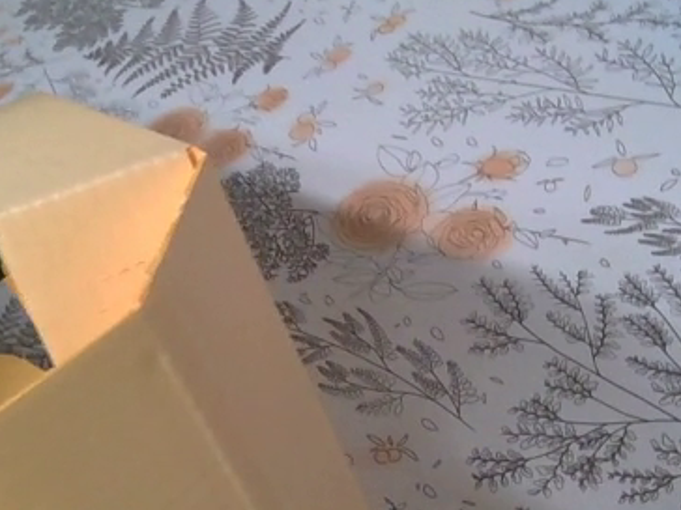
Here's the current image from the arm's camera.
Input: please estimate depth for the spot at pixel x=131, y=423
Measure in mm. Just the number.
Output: 93
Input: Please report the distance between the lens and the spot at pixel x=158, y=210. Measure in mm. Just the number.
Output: 128
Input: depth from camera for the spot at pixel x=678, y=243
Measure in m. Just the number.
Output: 0.262
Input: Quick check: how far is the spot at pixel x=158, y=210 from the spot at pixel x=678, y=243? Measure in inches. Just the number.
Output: 7.9
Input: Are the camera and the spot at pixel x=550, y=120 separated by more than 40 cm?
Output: No.
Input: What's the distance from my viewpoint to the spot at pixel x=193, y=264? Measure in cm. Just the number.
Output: 11.5
